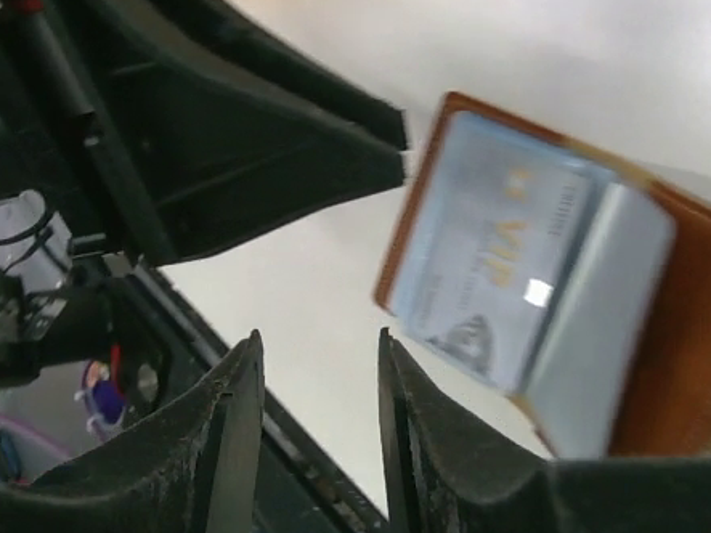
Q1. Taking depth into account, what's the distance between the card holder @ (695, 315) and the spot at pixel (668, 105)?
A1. About 6.9 centimetres.

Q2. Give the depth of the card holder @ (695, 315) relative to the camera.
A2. About 19.3 centimetres.

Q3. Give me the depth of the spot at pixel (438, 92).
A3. About 27.4 centimetres.

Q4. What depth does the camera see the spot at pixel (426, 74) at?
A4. About 27.8 centimetres.

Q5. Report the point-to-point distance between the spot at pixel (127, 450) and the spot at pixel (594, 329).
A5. About 18.2 centimetres.

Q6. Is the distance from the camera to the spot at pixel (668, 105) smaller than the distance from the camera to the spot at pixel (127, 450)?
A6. No.

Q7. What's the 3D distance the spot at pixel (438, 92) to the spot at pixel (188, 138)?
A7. About 12.9 centimetres.

